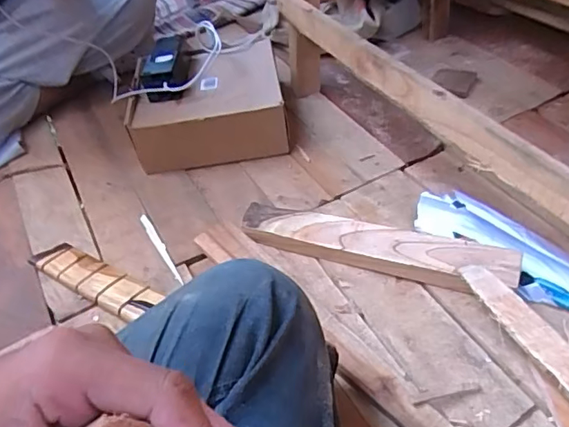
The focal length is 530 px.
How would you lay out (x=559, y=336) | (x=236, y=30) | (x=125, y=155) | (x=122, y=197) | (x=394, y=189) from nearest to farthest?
1. (x=559, y=336)
2. (x=394, y=189)
3. (x=122, y=197)
4. (x=125, y=155)
5. (x=236, y=30)

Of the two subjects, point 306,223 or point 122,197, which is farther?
point 122,197

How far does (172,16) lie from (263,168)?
663 millimetres

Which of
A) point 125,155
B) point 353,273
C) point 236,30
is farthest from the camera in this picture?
point 236,30

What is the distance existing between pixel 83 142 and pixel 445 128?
0.763 metres

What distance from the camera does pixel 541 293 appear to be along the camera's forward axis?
62.9cm

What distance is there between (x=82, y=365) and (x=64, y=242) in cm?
69.7

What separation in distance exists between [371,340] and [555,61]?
29.07 inches

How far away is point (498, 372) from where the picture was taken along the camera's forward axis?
58.0 centimetres

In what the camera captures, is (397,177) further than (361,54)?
Yes

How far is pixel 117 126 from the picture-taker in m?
1.091

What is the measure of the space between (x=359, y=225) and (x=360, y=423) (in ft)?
0.890

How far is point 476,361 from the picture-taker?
1.951 ft

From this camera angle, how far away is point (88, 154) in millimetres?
1063

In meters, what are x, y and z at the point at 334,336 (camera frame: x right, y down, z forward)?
(0.061, 0.148, 0.627)

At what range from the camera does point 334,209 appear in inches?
32.06

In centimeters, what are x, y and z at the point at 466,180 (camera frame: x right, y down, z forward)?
(29.2, -5.2, 83.1)

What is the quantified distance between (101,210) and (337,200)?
0.395 metres

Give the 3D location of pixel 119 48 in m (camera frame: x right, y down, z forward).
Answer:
(-0.352, -0.355, 1.169)

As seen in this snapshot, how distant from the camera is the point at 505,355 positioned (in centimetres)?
59.0

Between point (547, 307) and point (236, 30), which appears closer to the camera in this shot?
point (547, 307)

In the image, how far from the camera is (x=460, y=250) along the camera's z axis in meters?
0.669

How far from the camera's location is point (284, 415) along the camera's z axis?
37.2cm
